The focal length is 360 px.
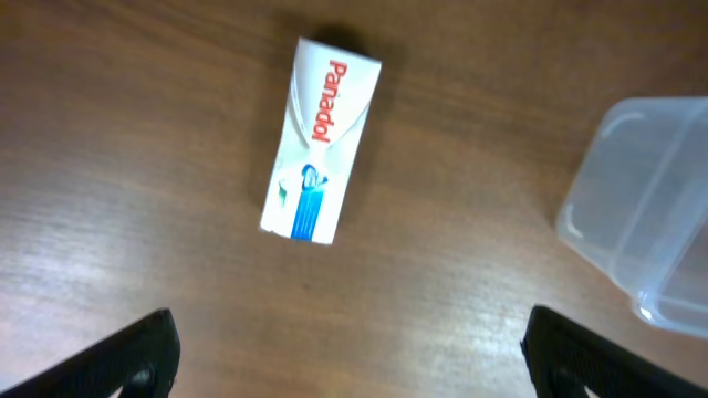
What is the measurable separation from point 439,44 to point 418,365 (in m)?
0.261

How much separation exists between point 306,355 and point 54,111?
0.257 m

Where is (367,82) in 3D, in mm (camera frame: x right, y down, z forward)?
(8, -70, 214)

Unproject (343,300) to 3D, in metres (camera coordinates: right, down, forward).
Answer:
(-0.009, 0.081, 0.290)

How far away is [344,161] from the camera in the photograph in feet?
0.744

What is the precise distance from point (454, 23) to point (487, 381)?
30.2 cm

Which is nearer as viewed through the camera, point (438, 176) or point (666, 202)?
point (666, 202)

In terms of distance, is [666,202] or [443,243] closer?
[666,202]

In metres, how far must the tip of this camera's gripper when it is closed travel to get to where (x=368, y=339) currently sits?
0.225

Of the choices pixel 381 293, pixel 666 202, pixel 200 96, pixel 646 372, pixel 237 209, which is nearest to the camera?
pixel 646 372

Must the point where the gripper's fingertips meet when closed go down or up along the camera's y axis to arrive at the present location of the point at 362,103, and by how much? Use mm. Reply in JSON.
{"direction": "up", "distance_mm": 92}

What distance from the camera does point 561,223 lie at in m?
0.279

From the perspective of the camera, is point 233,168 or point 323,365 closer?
point 233,168

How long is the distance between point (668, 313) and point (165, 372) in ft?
0.791

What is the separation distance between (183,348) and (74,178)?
6.09 inches

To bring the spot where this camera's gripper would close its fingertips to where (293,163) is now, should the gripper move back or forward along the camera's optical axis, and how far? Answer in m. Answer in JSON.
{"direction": "forward", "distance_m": 0.126}

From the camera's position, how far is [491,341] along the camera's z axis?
31.2cm

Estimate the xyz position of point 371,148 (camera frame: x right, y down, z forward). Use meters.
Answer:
(0.011, -0.036, 0.255)

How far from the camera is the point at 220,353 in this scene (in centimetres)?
29.7

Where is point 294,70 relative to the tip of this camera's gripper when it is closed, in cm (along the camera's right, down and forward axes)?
(-3.5, -11.0, 11.7)

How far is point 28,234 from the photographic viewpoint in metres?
0.256

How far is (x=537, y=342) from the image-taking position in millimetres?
89

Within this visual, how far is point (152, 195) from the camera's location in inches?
10.02

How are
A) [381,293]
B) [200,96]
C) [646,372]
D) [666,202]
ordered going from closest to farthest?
[646,372]
[666,202]
[200,96]
[381,293]

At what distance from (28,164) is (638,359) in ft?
1.088

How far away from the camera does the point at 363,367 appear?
0.312m

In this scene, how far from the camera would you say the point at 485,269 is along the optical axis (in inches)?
11.44
